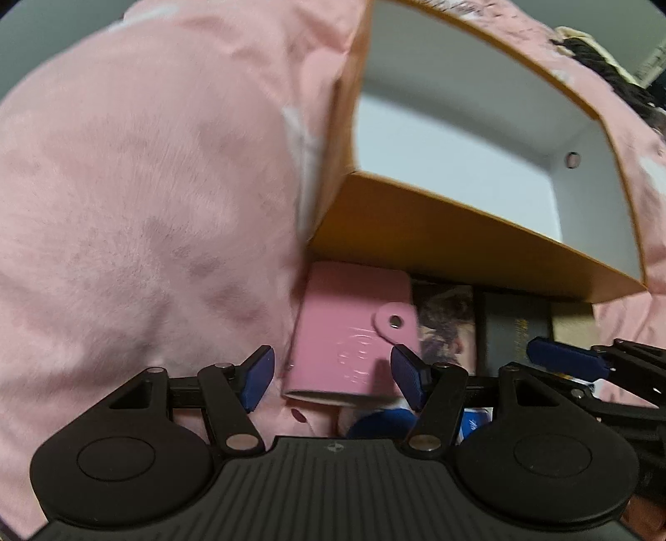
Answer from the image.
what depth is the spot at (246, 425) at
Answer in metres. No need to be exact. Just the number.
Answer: 0.07
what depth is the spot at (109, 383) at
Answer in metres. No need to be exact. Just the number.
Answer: 0.08
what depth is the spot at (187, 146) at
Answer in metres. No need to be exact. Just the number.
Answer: 0.12
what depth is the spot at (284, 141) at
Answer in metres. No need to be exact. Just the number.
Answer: 0.19
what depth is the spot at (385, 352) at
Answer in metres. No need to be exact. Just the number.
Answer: 0.19
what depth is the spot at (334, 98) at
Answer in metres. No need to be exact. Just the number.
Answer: 0.27
